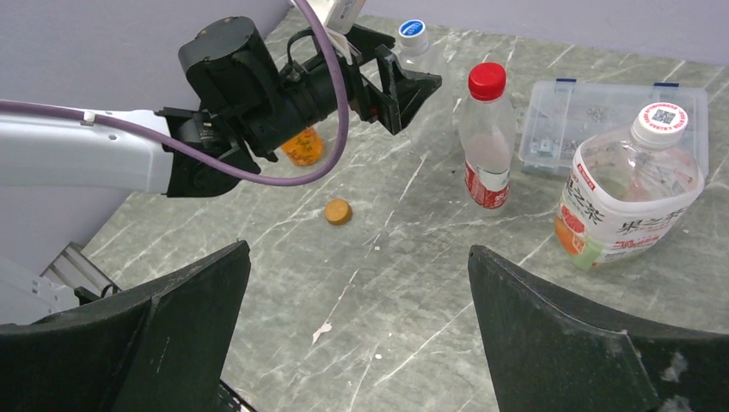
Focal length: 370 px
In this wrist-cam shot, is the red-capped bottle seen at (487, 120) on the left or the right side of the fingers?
Right.
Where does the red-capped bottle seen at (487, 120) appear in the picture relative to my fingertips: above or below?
Above.
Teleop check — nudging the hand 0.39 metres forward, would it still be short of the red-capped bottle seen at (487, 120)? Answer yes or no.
No.
